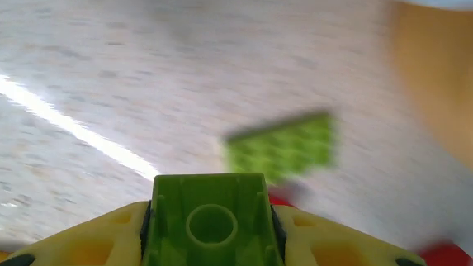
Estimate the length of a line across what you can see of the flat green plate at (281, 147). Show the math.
Physical size ≈ 3.2 cm
Edges: (275, 122), (289, 177)
Apparent size = √((289 − 275)² + (177 − 122)²) = 57 px
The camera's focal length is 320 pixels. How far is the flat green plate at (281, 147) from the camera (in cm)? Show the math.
Distance = focal length × physical size ÷ apparent size = 320 × 3.2 ÷ 57 = 18.0 cm
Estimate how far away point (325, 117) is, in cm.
17.8
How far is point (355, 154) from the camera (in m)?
0.20
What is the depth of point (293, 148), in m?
0.17
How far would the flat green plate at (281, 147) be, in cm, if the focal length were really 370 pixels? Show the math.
Distance = focal length × physical size ÷ apparent size = 370 × 3.2 ÷ 57 = 20.8 cm
